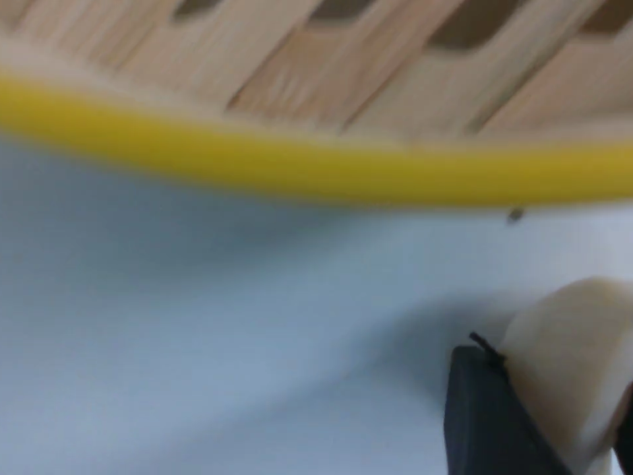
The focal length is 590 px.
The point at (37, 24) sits 8.2 cm from the camera.
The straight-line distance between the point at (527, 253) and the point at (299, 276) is 4.5 cm.
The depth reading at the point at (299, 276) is 11.9 cm.
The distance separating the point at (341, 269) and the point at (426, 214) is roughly 2.0 cm.
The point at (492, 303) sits 12.0 cm from the camera.
